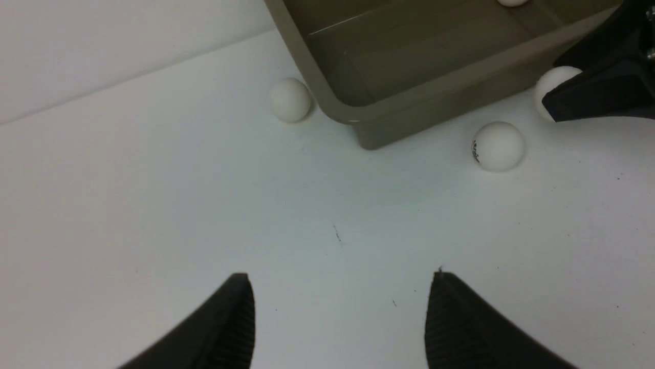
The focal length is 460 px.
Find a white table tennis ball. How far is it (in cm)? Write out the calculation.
Position in the image: (499, 142)
Edges: (472, 146), (525, 146)
Apparent size = 525 − 472 = 53 px
True size ≈ 4.2 cm
Depth = focal length × true size ÷ apparent size = 460 × 4.2 ÷ 53 = 36.5 cm
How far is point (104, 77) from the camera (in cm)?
49.0
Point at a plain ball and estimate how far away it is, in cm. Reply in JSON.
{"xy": [560, 73], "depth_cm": 33.4}
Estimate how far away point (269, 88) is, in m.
0.477
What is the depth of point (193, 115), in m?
0.469
